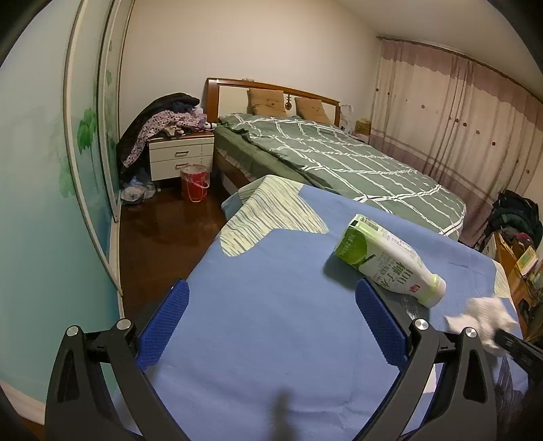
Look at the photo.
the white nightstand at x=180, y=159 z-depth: 166 centimetres
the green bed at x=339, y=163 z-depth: 131 centimetres
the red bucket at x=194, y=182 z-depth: 163 centimetres
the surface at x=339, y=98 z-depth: 259 centimetres
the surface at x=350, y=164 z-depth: 135 centimetres
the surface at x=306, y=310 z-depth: 18 centimetres
